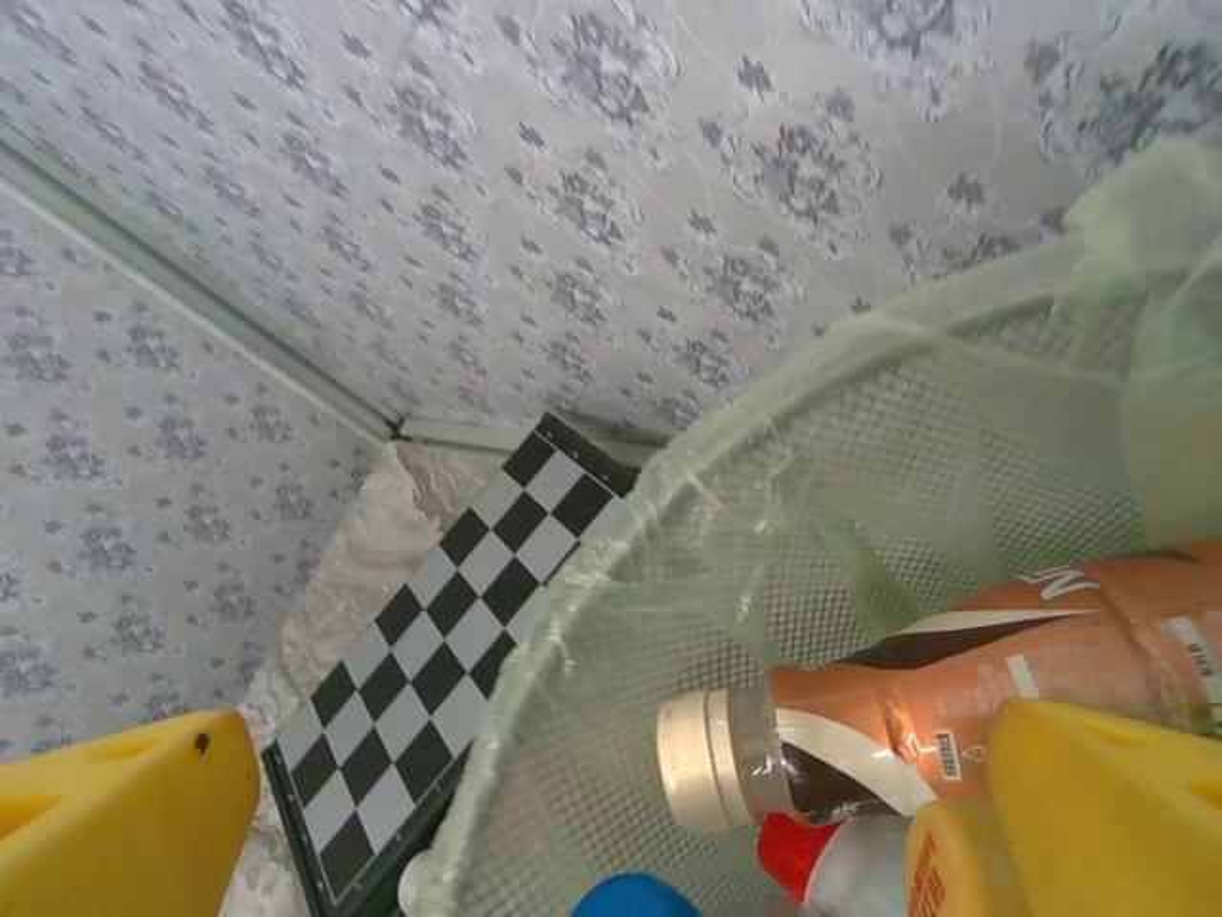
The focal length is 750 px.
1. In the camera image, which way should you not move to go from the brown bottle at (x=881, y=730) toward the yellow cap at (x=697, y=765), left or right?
Right
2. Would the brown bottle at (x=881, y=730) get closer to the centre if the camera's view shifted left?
No
